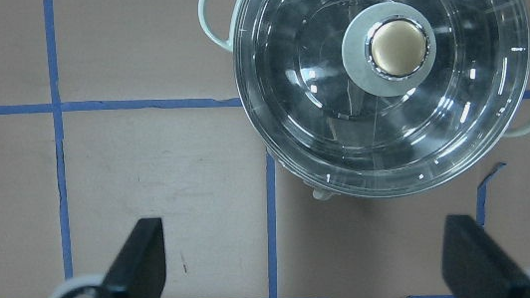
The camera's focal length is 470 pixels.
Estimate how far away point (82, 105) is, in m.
0.520
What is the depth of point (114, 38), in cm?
51.1
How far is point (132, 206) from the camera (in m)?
0.533
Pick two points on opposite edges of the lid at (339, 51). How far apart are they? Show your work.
Physical size ≈ 23.6 cm
Opposite edges: (235, 61), (528, 35)
Size in the image = √((528 − 235)² + (61 − 35)²) = 294 px
